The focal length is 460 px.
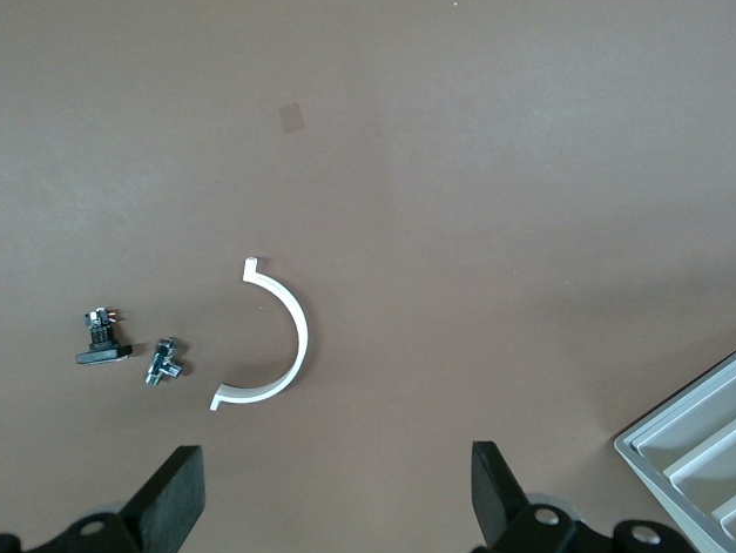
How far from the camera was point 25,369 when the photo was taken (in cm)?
56.1

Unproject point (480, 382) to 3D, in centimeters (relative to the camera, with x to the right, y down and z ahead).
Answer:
(14.0, 13.2, 56.5)

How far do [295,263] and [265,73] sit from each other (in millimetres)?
214

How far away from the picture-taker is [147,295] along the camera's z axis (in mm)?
545

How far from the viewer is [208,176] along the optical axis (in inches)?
20.55

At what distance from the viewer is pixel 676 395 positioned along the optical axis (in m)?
0.567

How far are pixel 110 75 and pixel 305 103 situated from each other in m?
0.218

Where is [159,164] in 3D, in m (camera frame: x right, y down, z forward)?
(-0.239, -0.128, 0.520)

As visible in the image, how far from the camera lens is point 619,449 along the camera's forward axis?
0.555 m

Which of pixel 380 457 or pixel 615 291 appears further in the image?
pixel 380 457

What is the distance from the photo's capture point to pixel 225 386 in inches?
22.19

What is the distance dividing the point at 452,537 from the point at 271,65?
631 millimetres

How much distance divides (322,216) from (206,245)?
142 millimetres

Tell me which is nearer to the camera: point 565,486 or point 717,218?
point 717,218

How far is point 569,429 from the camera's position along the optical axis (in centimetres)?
57.5

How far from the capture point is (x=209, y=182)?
523 mm

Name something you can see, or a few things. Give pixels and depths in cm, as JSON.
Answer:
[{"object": "cabinet", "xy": [694, 447], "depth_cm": 53.0}, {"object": "white curved clip", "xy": [303, 337], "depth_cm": 53.8}]

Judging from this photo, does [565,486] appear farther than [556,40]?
Yes
